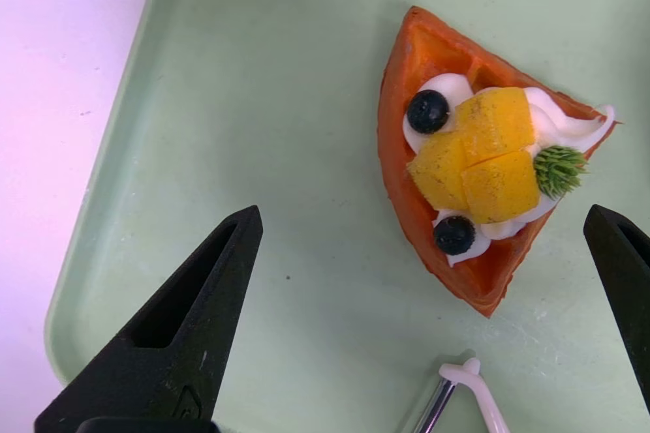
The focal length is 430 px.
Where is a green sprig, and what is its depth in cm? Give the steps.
Pixel: (560, 162)
Edge pixels: (537, 181), (583, 156)
Size in pixels = √((583 − 537)² + (181 − 156)²) = 52 px
True size ≈ 1.5 cm
Distance from the camera = focal length × true size / size in pixels = 430 × 1.5 / 52 = 12.4 cm
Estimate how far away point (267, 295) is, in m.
0.188
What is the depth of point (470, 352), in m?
0.187
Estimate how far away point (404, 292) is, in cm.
18.5
